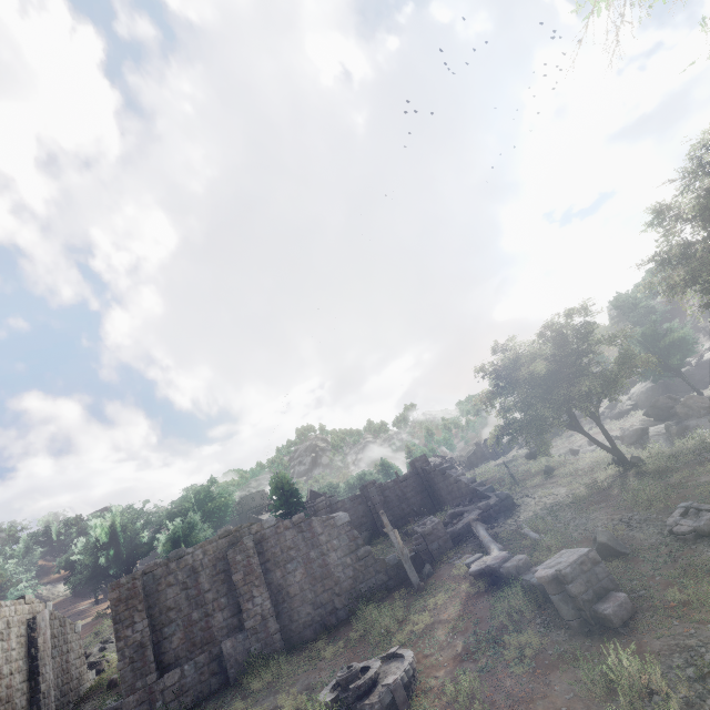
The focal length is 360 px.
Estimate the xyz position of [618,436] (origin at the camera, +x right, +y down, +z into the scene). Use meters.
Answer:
(37.85, 11.71, 51.00)

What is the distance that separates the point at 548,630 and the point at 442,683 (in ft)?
10.8

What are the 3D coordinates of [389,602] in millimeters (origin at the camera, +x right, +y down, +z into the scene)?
(1593, 11306, 16188)

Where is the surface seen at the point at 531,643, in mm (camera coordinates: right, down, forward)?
(4673, 7632, 9375)

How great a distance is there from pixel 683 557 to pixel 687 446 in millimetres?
11017

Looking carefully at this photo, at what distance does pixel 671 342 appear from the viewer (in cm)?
5475

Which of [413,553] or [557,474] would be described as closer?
[413,553]

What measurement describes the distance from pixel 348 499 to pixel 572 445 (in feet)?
174

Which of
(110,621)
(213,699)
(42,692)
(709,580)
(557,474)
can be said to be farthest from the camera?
(110,621)

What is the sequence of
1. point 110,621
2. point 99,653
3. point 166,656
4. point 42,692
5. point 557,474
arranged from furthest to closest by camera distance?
point 110,621
point 99,653
point 557,474
point 42,692
point 166,656

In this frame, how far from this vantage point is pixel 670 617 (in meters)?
8.52

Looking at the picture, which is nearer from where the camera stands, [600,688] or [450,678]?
[600,688]

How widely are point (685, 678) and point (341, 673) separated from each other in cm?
861

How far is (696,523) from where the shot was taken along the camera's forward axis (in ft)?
35.8

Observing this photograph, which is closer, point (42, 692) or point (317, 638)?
point (317, 638)

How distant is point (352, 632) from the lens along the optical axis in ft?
49.0

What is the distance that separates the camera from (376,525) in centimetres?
2739

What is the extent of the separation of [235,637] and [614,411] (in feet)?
259

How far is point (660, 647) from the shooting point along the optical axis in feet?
25.8

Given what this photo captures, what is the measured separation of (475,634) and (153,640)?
13.8 meters

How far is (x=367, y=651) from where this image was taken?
1322 centimetres

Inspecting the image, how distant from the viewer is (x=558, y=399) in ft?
60.9

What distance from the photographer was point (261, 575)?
16891 millimetres
